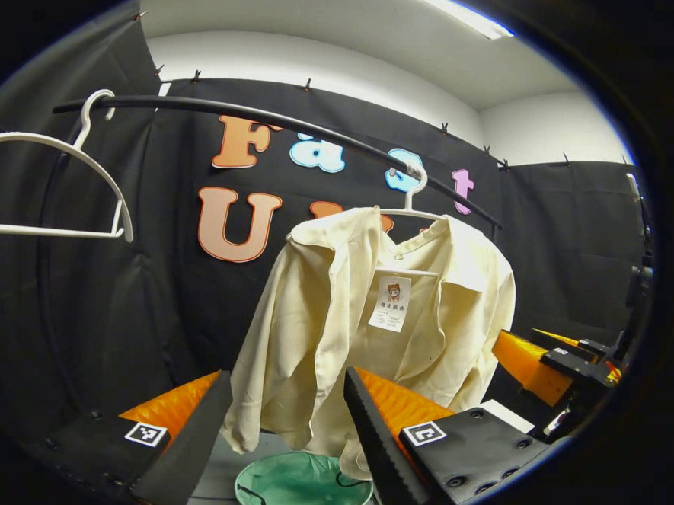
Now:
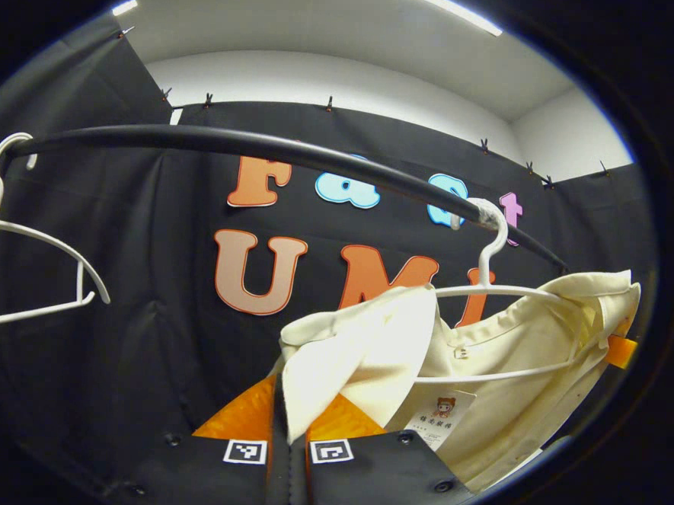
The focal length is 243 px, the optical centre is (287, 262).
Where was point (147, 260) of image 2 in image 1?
[136, 216]
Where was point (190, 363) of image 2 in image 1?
[173, 315]
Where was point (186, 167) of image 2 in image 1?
[172, 135]
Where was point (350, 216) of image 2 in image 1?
[319, 178]
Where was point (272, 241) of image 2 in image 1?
[251, 197]
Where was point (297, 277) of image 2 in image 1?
[272, 228]
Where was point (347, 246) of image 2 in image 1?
[315, 202]
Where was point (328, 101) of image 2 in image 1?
[306, 82]
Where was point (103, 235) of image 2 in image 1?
[99, 194]
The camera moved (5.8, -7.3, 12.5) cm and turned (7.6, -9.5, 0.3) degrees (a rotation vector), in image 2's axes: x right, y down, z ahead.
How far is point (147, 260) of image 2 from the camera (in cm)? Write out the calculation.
In image 1: (136, 216)
Lens distortion: too large to triangulate
Depth by eye ≈ 75.0 cm
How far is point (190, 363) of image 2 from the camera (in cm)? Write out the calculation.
In image 1: (173, 315)
Lens distortion: too large to triangulate
Depth by eye ≈ 84.0 cm
